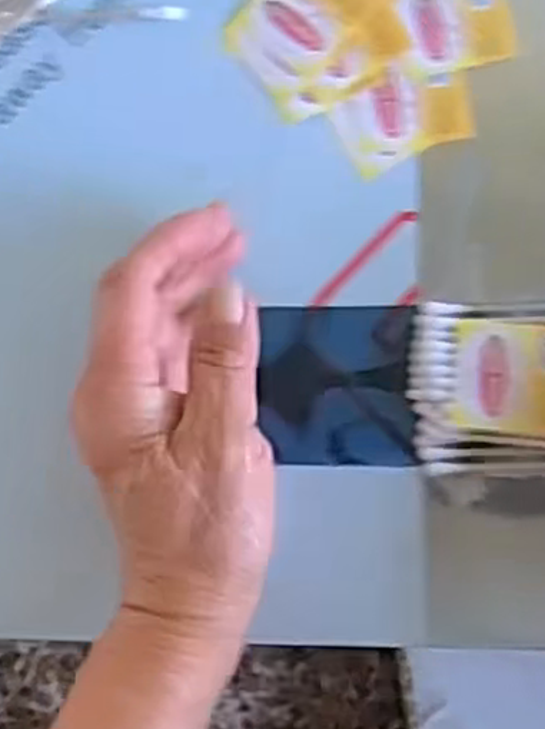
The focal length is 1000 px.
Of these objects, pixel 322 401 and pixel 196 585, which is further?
pixel 322 401

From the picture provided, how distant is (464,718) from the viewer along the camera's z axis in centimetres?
79.7

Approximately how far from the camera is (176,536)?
0.978ft

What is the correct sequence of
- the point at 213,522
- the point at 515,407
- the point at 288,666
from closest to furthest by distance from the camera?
the point at 213,522, the point at 515,407, the point at 288,666

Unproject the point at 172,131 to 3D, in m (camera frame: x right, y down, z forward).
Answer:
(-0.040, -0.093, 0.396)

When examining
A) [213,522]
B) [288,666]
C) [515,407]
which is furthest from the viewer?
[288,666]

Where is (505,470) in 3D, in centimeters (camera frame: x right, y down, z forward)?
(8.4, 3.8, 36.8)

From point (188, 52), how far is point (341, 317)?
0.399 feet

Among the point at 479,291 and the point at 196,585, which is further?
the point at 479,291

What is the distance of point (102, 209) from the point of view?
1.310ft

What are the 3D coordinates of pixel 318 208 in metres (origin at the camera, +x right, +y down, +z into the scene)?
(0.017, -0.060, 0.387)

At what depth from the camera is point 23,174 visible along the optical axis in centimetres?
39.8

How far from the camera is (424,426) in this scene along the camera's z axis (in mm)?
373

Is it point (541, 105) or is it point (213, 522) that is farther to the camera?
point (541, 105)

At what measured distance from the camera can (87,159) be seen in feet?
1.308

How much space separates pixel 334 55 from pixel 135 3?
83 mm

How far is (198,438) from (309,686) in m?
0.505

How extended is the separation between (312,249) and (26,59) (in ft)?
0.456

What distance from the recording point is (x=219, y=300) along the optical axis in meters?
0.321

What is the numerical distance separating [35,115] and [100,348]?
0.139 meters

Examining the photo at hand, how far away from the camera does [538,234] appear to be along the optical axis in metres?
0.382

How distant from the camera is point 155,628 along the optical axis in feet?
0.981

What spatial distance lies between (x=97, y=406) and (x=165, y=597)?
61 mm
